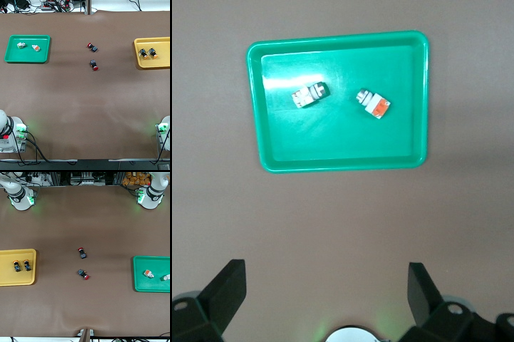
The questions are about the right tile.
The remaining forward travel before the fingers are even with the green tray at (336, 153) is forty-two centimetres.
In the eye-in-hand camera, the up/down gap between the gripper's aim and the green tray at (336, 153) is seven centimetres up.
